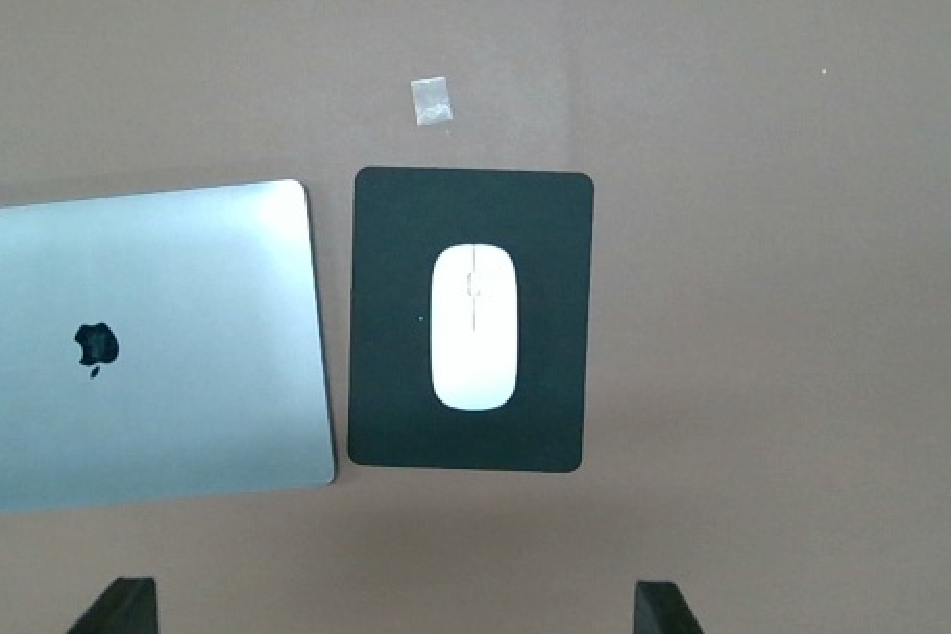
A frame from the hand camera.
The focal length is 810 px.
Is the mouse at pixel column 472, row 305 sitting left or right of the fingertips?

right

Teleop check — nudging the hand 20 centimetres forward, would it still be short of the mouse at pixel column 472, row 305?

Yes

